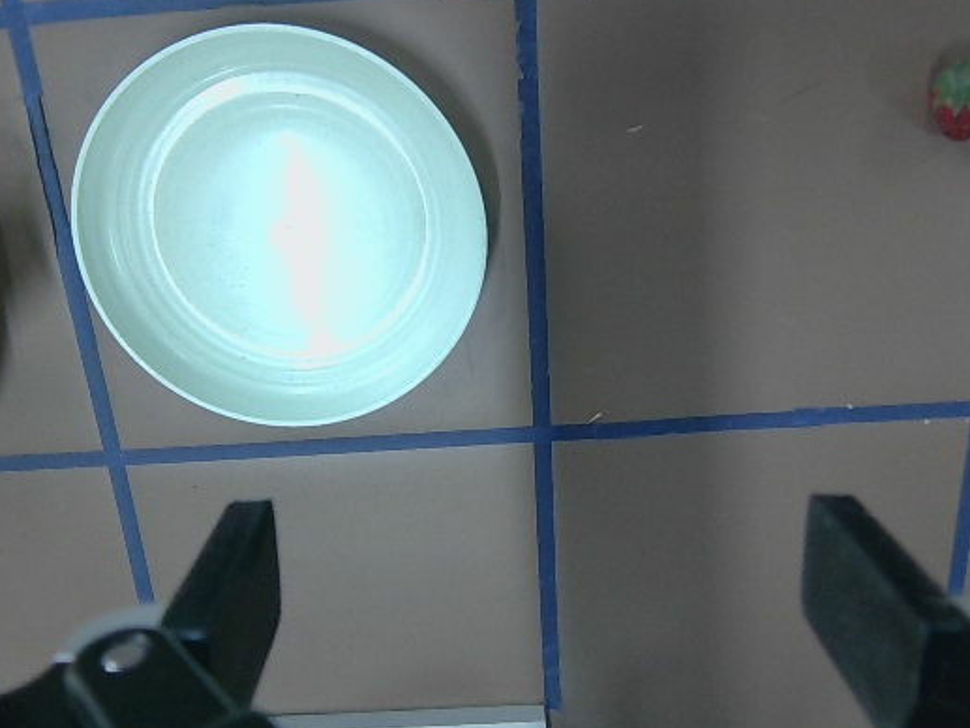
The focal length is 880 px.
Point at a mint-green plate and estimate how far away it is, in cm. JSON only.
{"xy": [280, 220], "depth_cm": 43.3}
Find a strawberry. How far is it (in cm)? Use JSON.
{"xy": [969, 98], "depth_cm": 39.0}
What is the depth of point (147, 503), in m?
0.498
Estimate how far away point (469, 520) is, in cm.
50.1
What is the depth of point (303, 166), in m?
0.424
